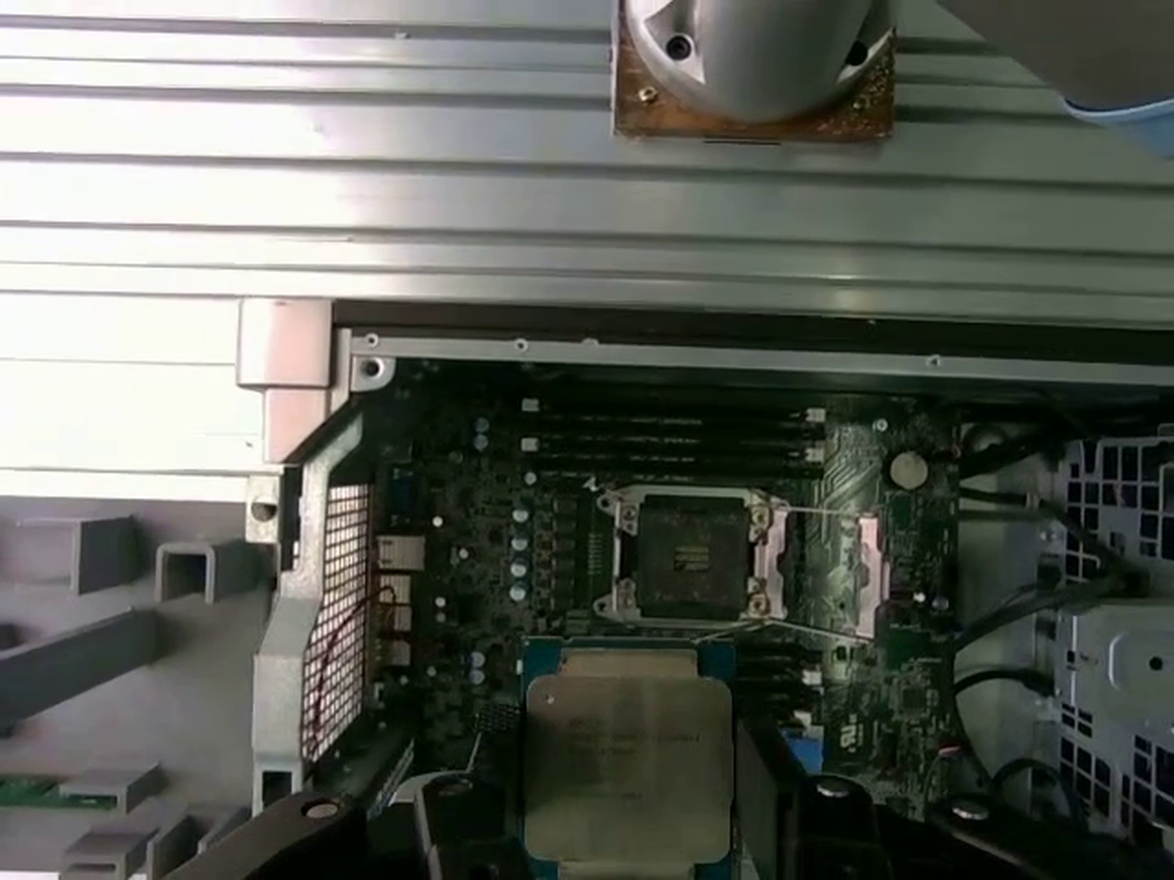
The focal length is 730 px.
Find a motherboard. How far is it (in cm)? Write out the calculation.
Location: (776, 523)
Opposite edges: (377, 557), (953, 609)
Size in the image = √((953 − 377)² + (609 − 557)²) = 578 px
True size ≈ 30.2 cm
Distance from the camera = focal length × true size ÷ size in the image = 730 × 30.2 ÷ 578 = 38.1 cm
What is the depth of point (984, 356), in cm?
24.0
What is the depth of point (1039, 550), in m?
0.400
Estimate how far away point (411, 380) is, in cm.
28.2
